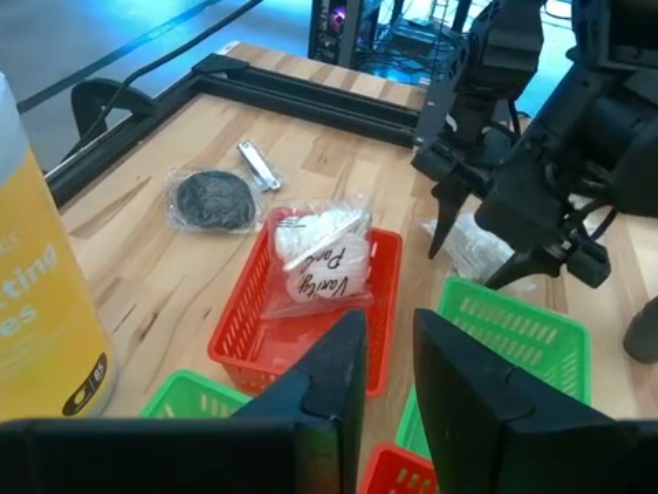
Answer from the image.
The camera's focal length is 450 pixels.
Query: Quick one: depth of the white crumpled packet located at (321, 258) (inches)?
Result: The white crumpled packet located at (321, 258) sits about 14 in away.
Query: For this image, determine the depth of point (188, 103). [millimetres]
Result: About 599 mm from the camera.
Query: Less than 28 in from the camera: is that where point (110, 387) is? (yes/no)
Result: yes
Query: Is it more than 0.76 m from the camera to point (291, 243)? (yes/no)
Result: no
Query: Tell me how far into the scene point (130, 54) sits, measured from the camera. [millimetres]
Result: 2600 mm.
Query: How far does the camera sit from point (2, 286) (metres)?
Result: It's 0.19 m away.
